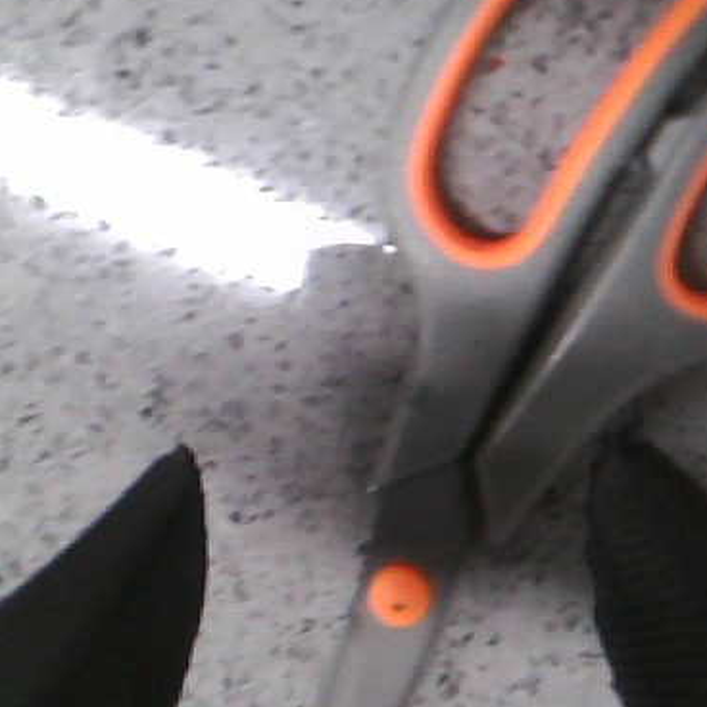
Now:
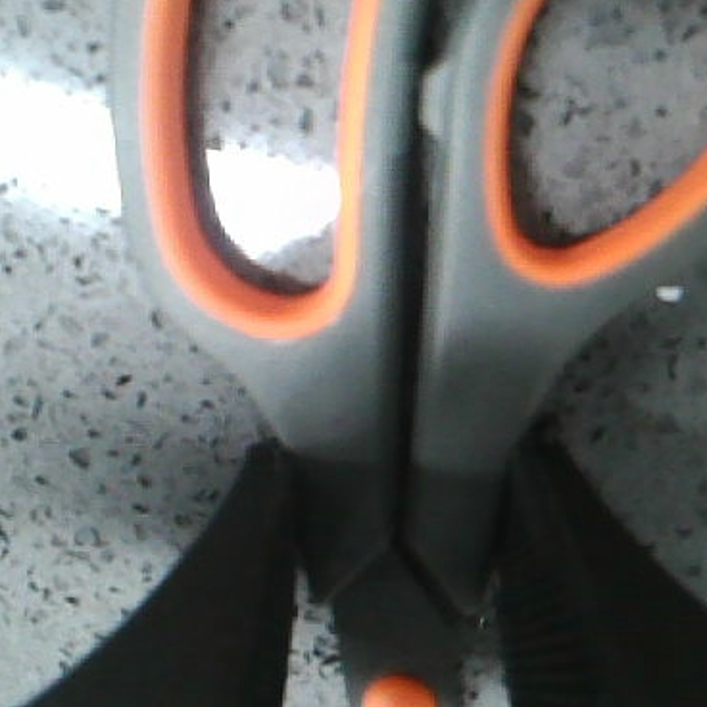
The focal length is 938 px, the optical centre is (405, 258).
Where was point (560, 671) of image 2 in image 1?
on the gripper
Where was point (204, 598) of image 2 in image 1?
on the gripper
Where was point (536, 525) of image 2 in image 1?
on the gripper
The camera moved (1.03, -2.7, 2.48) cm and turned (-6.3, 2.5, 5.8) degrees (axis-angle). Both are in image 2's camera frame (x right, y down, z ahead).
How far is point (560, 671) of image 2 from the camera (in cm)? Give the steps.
Same point in image 1: it moves with the camera, so can't triangulate
Depth ~ 8.0 cm
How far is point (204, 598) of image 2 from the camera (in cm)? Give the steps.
Same point in image 1: it moves with the camera, so can't triangulate
Depth ~ 8.0 cm
